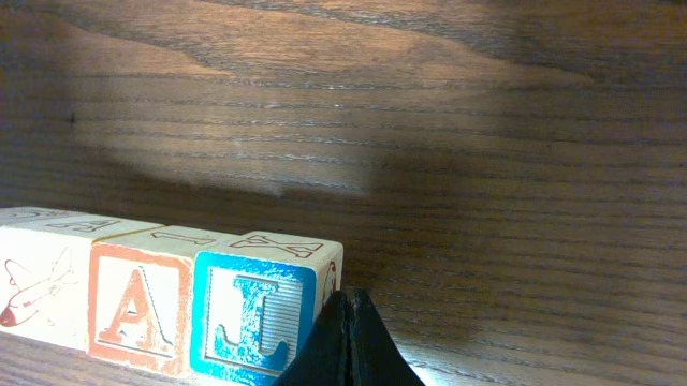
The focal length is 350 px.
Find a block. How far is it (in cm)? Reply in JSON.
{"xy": [268, 275], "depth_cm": 7.7}
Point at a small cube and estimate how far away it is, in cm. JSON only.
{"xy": [46, 245], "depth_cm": 8.9}
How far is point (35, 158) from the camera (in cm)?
12.6
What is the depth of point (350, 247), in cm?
10.4
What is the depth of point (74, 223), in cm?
10.0
